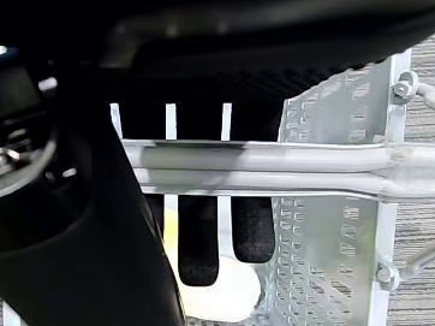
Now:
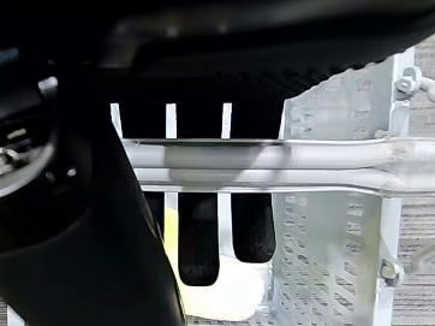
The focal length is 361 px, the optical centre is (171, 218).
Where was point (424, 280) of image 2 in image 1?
hidden
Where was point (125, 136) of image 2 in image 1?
on the gripper
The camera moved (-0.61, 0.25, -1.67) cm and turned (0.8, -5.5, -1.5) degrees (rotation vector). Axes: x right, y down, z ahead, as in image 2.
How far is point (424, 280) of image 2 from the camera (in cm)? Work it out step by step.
Same point in image 1: hidden, so can't triangulate
Depth ≈ 61.0 cm
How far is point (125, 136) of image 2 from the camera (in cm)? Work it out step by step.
Same point in image 1: it moves with the camera, so can't triangulate
Depth ≈ 10.2 cm
